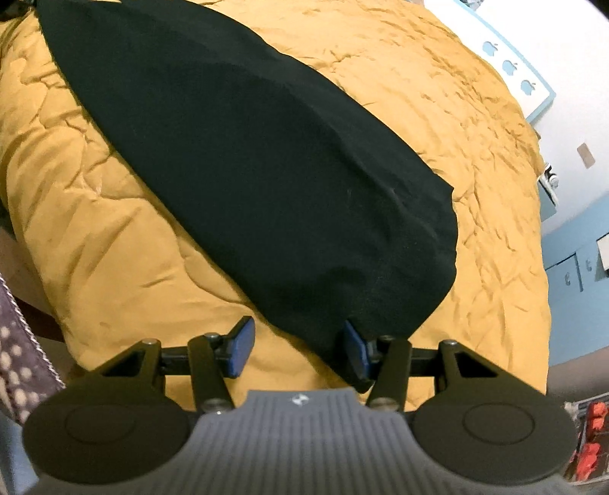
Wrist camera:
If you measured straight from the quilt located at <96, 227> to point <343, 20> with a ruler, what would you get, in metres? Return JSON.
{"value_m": 0.986}

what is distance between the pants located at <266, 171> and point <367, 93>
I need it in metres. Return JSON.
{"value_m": 0.343}

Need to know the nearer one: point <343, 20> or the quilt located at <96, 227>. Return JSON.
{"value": "quilt located at <96, 227>"}

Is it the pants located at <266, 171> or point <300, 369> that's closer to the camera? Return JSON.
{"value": "point <300, 369>"}

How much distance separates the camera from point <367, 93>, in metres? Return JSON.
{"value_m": 0.426}

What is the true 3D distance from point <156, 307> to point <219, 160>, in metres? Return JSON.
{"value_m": 0.109}

